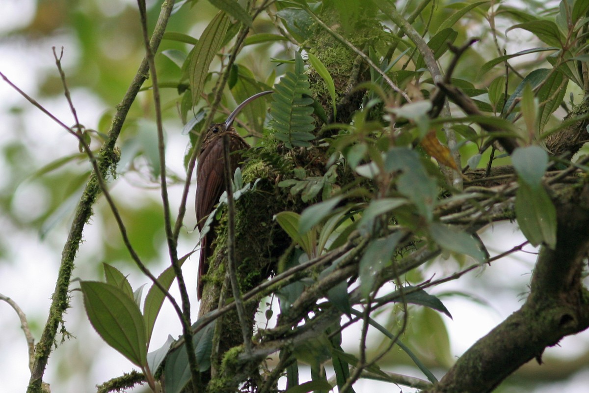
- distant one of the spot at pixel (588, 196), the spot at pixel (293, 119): The spot at pixel (293, 119).
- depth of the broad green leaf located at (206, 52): 84.6 cm.
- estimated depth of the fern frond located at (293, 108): 83.6 cm.
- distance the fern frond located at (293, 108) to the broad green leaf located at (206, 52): 10.5 cm.
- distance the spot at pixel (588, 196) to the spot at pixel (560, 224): 2.8 cm.
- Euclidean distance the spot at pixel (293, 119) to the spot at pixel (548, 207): 32.3 cm.
